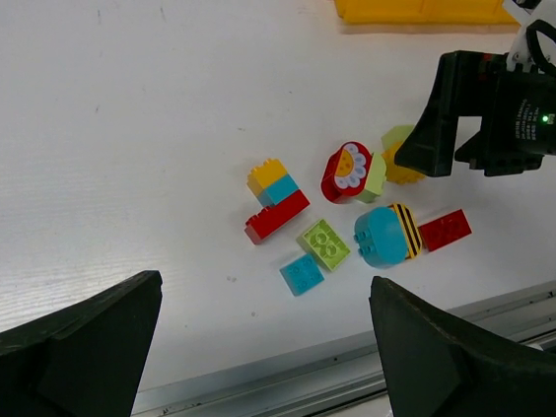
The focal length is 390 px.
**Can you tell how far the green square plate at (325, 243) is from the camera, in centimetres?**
~40.3 centimetres.

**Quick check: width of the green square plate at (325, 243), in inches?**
~1.9 inches.

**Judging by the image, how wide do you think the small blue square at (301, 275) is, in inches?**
~1.4 inches.

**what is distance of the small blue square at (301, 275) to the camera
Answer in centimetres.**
~38.6 centimetres.

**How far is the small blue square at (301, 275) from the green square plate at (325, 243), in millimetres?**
~45 millimetres.

